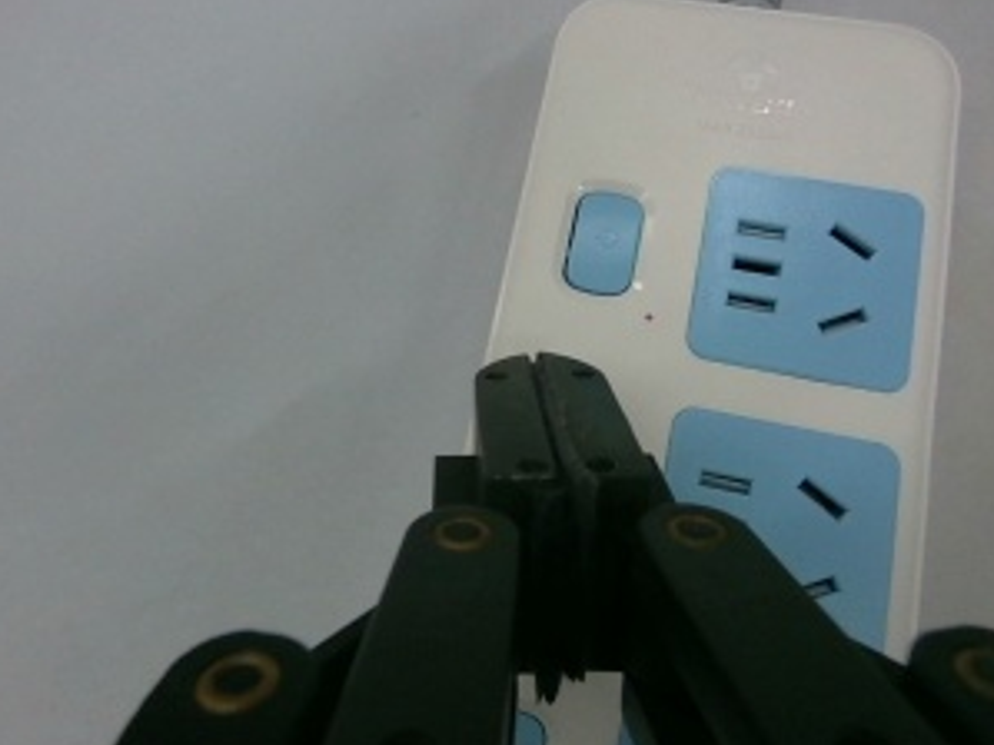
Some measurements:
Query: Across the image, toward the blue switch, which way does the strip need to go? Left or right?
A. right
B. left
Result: B
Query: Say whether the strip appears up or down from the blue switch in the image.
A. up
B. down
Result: A
